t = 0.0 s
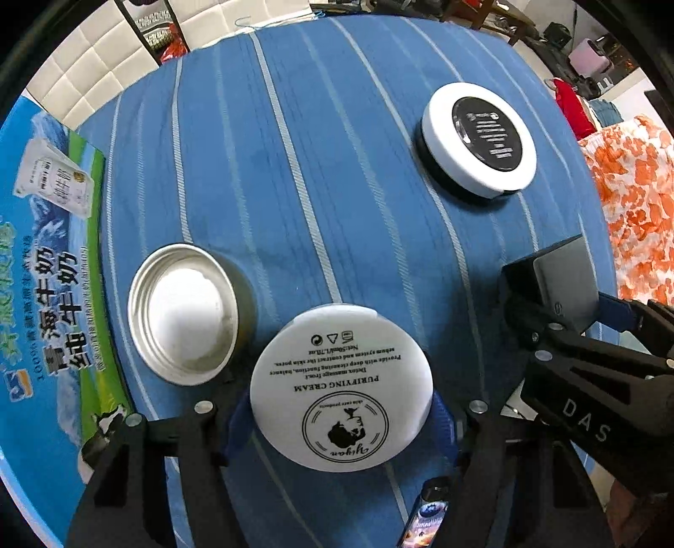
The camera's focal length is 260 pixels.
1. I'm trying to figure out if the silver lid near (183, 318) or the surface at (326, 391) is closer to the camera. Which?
The surface at (326, 391) is nearer the lens.
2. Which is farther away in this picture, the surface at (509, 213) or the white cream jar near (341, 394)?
The surface at (509, 213) is further away.
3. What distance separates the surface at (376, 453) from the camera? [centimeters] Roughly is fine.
It's about 8cm away.
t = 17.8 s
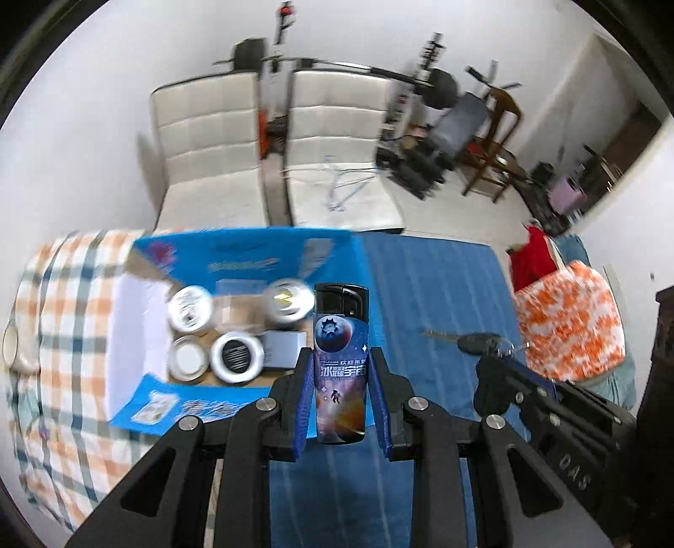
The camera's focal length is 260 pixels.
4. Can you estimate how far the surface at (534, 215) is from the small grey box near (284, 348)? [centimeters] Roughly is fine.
Around 269cm, point to point.
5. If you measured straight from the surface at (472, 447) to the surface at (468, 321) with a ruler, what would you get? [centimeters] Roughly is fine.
They're about 44cm apart.
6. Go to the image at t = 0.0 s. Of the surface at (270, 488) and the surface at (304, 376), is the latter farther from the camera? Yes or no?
No.
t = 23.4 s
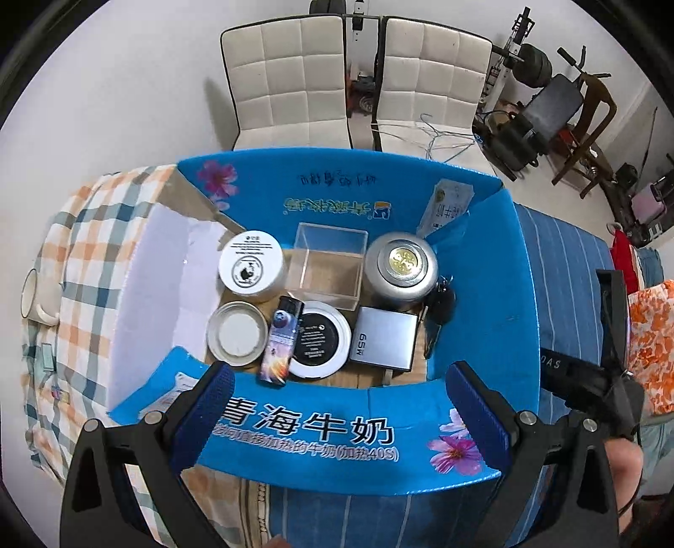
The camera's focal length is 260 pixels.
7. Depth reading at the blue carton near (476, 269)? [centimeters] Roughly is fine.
I'd estimate 22cm.
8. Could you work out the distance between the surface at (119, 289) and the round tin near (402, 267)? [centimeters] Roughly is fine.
About 38cm.
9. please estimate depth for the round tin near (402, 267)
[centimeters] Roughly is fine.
22cm or so.
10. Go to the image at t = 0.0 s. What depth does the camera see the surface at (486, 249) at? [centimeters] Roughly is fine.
The surface at (486, 249) sits about 15cm away.
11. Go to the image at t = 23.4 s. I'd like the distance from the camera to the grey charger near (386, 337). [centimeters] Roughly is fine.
23cm or so.
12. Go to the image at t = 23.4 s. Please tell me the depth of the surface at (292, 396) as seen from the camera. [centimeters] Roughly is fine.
The depth is 22cm.
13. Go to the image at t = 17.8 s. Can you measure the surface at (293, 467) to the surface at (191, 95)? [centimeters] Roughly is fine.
roughly 106cm
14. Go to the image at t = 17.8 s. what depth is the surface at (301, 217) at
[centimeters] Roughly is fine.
It's about 85cm away.
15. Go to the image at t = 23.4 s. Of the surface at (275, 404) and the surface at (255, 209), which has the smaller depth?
The surface at (275, 404).
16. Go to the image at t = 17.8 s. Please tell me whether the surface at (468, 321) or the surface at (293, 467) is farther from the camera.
That's the surface at (468, 321).
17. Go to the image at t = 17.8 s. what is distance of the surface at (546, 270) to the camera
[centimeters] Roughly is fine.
It's about 126cm away.
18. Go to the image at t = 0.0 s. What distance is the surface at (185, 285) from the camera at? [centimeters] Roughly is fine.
Looks like 13cm.
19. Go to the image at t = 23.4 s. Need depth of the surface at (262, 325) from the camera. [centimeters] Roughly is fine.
Roughly 24cm from the viewpoint.
